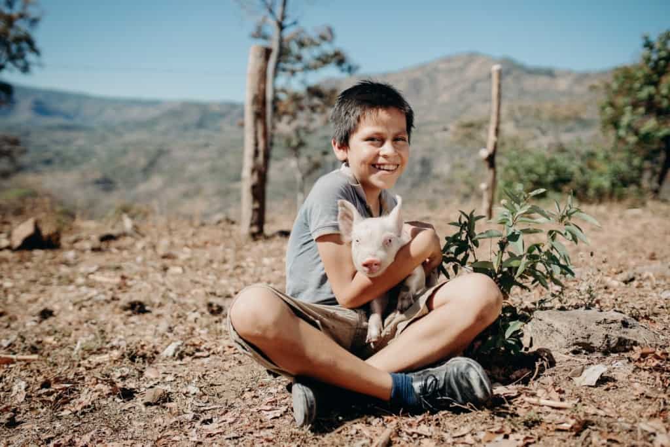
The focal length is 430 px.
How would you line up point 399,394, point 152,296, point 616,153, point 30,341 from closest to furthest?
1. point 399,394
2. point 30,341
3. point 152,296
4. point 616,153

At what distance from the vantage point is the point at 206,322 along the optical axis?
399cm

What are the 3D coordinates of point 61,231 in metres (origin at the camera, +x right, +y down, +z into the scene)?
(-4.93, 0.14, 7.78)

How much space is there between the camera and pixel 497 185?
510 inches

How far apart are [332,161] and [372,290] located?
60.7 ft

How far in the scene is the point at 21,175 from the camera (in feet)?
140

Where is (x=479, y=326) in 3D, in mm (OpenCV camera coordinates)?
(761, 542, 2279)

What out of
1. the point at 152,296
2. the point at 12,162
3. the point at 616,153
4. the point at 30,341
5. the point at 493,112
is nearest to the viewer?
the point at 30,341

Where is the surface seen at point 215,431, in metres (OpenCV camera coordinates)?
(-0.62, 1.08, 2.24)

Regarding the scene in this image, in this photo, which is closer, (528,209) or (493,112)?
(528,209)

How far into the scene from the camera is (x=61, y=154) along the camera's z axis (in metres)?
55.9

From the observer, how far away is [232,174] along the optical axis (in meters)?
44.8

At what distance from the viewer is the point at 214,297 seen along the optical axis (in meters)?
4.68

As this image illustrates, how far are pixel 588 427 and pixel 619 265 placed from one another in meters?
3.25

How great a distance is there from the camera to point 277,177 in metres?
39.8

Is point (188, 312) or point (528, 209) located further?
point (188, 312)

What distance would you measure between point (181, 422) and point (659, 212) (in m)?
9.54

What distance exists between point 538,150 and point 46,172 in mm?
50920

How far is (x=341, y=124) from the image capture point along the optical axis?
2.52m

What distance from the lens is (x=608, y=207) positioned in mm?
9594

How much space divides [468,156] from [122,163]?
46.6m

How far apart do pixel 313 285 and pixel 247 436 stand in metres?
0.84
